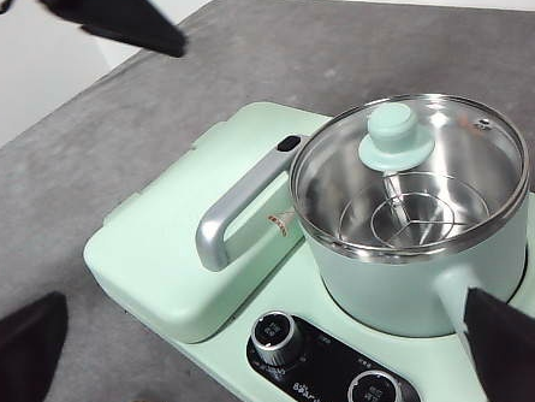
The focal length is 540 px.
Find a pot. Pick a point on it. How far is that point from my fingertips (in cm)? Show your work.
Where the fingertips would meet: at (270, 307), depth: about 12.3 cm
Pot: at (409, 185), depth: about 39.1 cm
Ahead = object depth - fingertip depth = 39.1 - 12.3 = 26.8 cm
Right of the fingertips: about 10.3 cm
Down from the fingertips: about -2.4 cm
Straight-line distance = sqrt(ahead^2 + right^2 + down^2) = sqrt(26.8^2 + 10.3^2 + (-2.4)^2) = 28.8 cm
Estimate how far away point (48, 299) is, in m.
0.12
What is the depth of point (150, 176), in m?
0.71
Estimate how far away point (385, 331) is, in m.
0.38
